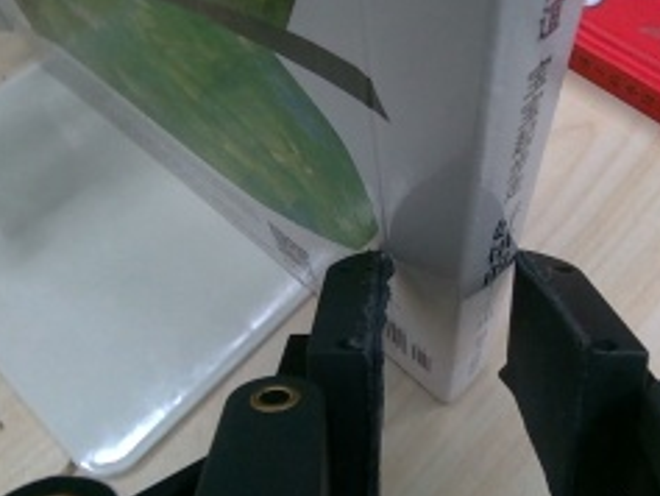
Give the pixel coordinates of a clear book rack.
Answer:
(84,274)

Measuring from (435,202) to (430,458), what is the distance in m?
0.08

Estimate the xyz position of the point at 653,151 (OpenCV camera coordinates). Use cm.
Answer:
(9.6, -2.9, 17.0)

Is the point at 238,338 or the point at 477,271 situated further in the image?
the point at 238,338

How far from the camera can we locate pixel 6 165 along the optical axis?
0.20 meters

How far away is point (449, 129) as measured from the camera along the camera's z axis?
68 mm

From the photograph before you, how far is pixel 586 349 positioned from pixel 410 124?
3.4cm

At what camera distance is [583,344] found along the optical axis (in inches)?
2.73

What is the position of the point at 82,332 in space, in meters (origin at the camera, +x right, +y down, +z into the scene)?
(-0.065, 0.023, 0.167)

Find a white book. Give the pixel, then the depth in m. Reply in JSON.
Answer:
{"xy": [488, 107], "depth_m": 0.062}

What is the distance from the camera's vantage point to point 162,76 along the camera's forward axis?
0.14 m

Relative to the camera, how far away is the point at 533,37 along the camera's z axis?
5.9 centimetres

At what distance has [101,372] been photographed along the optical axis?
16.1cm

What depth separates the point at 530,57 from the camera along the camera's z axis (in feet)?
0.20

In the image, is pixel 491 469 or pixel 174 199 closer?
pixel 491 469

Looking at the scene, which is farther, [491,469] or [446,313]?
[491,469]

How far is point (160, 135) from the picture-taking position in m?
0.18

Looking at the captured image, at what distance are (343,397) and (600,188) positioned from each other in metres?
0.13
